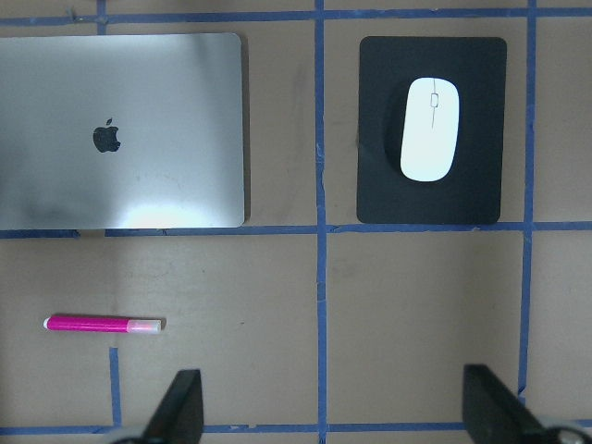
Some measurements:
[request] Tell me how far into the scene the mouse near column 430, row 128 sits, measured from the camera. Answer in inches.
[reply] Its depth is about 18.4 inches.
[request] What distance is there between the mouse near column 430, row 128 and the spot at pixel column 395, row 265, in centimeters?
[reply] Close to 16.1 centimeters.
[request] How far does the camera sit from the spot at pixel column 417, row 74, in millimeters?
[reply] That's 486 millimeters.
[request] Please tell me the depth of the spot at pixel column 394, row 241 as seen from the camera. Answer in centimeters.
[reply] I'd estimate 50.2 centimeters.
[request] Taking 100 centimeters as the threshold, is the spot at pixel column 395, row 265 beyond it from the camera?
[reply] no
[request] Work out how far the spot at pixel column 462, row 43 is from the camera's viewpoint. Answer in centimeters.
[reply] I'd say 48.3 centimeters.
